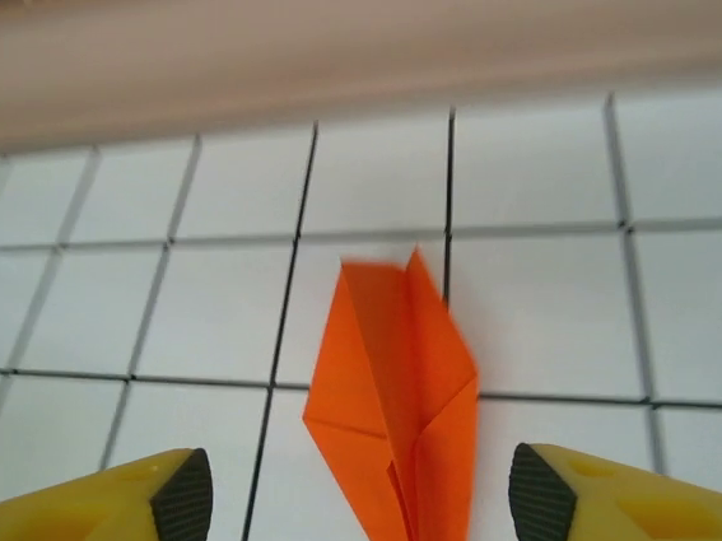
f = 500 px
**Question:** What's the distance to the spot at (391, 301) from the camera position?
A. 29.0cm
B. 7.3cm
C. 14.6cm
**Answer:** A.

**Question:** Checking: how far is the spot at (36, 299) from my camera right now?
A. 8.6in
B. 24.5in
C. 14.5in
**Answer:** C.

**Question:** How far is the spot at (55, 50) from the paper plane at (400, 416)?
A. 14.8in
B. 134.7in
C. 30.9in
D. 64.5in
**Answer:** A.

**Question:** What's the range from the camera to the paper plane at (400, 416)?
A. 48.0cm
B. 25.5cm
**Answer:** B.

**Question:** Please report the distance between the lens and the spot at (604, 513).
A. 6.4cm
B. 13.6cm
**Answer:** A.

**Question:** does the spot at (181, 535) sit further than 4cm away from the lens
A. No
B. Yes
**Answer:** B.

